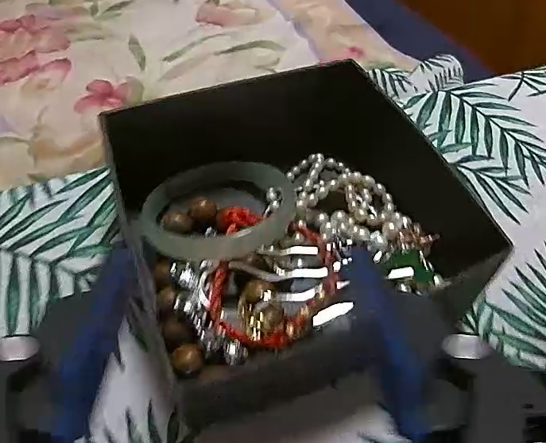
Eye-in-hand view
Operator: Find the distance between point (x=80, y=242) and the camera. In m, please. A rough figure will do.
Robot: 0.23
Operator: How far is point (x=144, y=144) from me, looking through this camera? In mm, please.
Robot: 216
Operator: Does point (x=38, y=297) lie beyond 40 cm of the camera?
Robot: No.
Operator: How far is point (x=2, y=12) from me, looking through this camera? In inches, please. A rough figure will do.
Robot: 37
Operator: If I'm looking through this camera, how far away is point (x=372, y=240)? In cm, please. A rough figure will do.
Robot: 22
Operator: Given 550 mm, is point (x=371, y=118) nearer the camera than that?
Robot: Yes.
